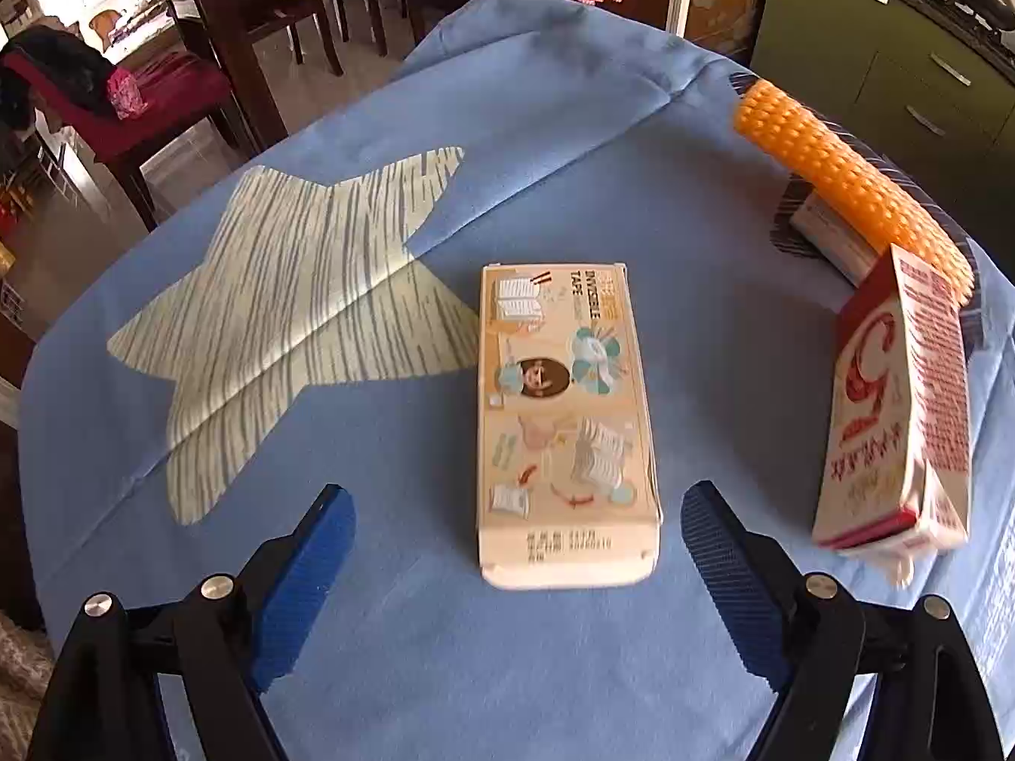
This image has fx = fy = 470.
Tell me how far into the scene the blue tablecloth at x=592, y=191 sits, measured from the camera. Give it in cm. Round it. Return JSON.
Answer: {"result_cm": 22}
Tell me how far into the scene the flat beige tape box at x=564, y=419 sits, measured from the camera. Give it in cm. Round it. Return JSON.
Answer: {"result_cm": 15}
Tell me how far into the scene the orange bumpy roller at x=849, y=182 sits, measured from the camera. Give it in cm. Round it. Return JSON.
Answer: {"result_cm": 15}
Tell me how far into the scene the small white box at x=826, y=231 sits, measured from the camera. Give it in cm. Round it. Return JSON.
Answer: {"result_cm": 18}
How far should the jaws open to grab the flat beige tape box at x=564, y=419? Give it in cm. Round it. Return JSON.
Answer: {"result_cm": 6}
